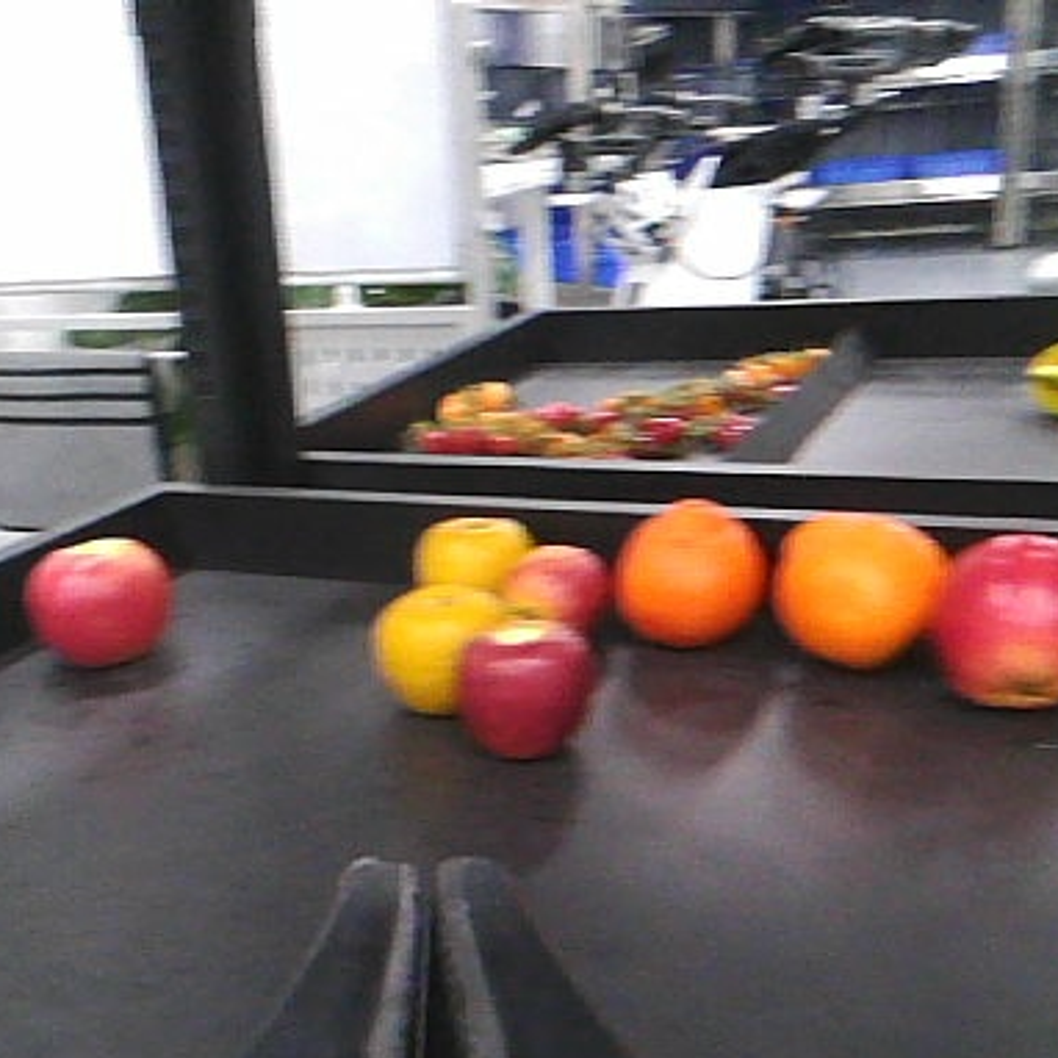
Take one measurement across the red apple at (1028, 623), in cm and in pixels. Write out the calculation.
True size ≈ 9.6 cm
Opposite edges: (1028, 535), (1028, 707)
Apparent size = 707 - 535 = 172 px
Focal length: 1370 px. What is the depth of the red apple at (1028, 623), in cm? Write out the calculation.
Distance = focal length · true size / apparent size = 1370 · 9.6 / 172 = 76.5 cm
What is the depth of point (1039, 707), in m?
0.786
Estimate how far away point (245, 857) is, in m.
0.710
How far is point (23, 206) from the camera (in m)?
2.116
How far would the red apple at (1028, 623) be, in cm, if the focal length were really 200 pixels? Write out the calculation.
Distance = focal length · true size / apparent size = 200 · 9.6 / 172 = 11.2 cm
